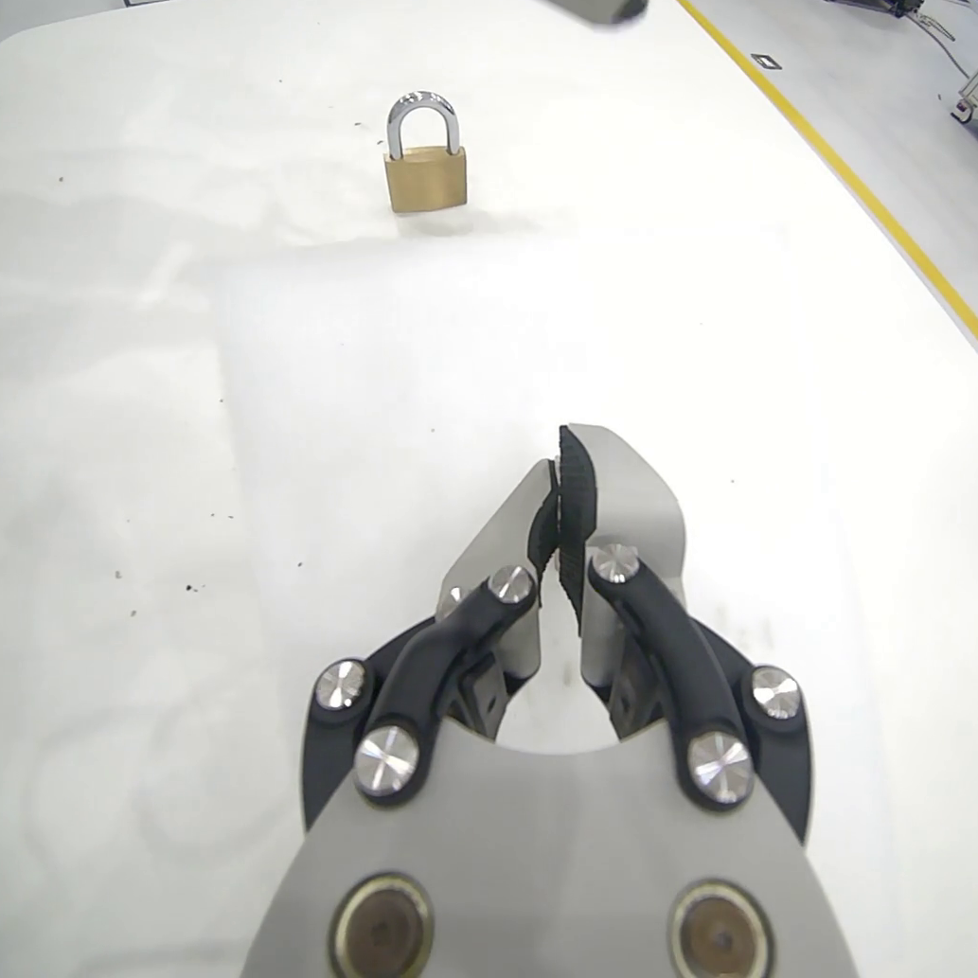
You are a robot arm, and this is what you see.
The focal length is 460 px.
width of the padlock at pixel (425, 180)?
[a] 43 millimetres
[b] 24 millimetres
[a]
